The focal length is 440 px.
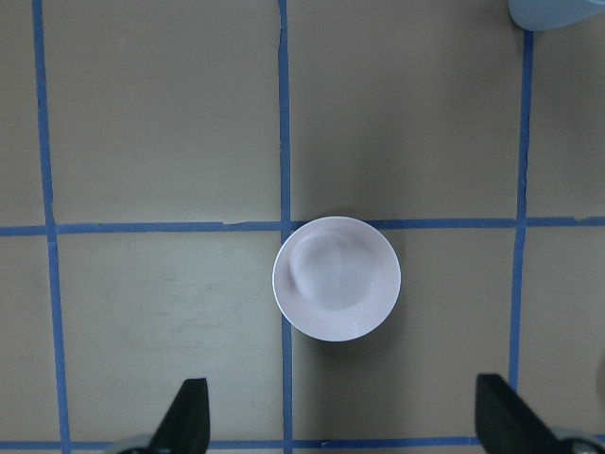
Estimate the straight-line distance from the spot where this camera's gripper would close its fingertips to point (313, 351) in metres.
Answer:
0.309

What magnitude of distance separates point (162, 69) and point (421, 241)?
12.22 inches

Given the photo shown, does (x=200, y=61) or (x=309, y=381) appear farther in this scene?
(x=309, y=381)

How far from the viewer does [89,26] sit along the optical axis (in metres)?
0.427

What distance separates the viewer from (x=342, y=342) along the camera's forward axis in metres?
0.459

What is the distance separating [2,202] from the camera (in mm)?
444

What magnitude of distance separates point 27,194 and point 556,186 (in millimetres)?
535

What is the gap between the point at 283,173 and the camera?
441 mm

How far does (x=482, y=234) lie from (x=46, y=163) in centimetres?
44.6

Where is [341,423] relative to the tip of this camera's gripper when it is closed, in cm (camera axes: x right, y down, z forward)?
(2.7, 15.0, 30.8)

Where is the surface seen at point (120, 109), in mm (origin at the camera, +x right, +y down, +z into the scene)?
(-183, -119, 435)

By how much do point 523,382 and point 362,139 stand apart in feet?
1.010

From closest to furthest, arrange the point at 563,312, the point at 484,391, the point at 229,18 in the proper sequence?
the point at 484,391 → the point at 229,18 → the point at 563,312

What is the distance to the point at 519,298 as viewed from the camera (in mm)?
455

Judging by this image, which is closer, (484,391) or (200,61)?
(484,391)

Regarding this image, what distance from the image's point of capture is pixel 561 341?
1.509ft

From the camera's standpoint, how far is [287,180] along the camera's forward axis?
44.2cm

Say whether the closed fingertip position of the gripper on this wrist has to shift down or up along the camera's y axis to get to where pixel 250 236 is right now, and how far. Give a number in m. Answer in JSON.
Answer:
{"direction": "up", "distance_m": 0.049}

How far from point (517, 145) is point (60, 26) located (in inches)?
18.34

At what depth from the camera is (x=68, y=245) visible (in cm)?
44.8

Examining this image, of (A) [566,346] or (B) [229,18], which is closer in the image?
(B) [229,18]

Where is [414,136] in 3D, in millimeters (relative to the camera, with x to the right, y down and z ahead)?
(109, -92, 438)

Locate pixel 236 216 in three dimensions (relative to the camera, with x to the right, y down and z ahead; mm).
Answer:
(-69, -13, 446)

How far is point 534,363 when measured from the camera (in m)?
0.462

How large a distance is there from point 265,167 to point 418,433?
325 mm

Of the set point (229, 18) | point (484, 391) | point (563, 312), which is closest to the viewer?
point (484, 391)

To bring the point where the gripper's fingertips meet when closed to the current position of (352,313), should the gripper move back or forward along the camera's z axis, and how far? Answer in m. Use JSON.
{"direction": "forward", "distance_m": 0.283}
